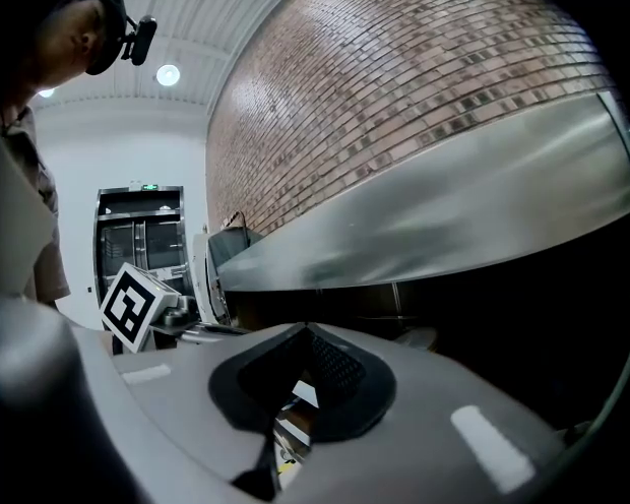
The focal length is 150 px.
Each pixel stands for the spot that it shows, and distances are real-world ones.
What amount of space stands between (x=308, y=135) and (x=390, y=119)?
1.567 ft

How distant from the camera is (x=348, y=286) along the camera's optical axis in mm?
131

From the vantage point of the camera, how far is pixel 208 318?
197.1cm

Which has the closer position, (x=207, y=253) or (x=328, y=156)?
(x=328, y=156)

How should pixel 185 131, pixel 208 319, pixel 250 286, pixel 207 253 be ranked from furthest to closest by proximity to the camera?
pixel 185 131
pixel 208 319
pixel 207 253
pixel 250 286

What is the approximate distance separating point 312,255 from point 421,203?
0.347 feet

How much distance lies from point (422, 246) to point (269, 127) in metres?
1.428

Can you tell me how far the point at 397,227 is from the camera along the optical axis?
0.098 m

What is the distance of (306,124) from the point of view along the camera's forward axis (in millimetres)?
759

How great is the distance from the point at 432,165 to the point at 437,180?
1.1 centimetres

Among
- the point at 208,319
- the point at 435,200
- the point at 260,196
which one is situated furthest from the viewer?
the point at 208,319

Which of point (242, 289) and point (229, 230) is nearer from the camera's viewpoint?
point (242, 289)

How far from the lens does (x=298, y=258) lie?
17.2cm

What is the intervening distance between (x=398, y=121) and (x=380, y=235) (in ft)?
2.207

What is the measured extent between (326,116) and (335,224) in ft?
2.888

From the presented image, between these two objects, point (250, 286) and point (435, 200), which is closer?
point (435, 200)

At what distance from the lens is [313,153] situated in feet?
2.507

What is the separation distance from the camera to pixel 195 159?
279.7 centimetres

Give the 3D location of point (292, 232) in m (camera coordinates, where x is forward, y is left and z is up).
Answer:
(0.173, 0.026, 0.023)

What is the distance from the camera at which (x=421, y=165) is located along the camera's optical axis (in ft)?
0.263

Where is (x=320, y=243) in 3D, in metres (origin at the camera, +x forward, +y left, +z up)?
(0.146, -0.005, 0.008)

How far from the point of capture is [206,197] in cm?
291.4

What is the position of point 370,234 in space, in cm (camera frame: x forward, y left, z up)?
(11.2, -4.2, 1.3)
